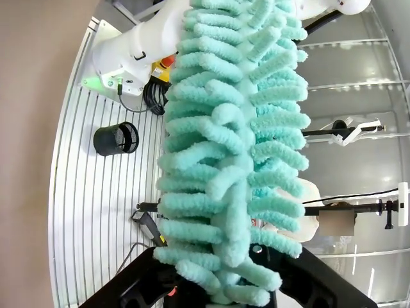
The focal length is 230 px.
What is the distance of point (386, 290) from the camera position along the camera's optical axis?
179.4 cm

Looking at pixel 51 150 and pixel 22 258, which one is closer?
pixel 22 258

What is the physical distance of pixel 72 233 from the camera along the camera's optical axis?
1.262ft

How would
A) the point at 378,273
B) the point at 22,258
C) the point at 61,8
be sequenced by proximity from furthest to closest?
1. the point at 378,273
2. the point at 61,8
3. the point at 22,258

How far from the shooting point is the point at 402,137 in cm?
187.3

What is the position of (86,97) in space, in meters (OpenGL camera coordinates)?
(-0.273, 0.146, -0.450)

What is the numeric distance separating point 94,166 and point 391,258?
2.805 meters

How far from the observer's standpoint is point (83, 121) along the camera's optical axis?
0.444 meters

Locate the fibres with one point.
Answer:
(230,160)

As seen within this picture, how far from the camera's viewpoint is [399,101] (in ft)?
6.221

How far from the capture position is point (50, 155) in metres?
0.337

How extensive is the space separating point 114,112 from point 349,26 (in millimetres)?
2987

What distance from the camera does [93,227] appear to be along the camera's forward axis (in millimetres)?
434

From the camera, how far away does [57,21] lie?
0.326 m

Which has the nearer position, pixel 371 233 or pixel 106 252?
pixel 106 252

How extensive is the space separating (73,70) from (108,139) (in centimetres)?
17.5

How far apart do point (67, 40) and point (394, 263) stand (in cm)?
304.2

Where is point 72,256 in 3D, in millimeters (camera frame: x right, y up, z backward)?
(-267, -181, -374)
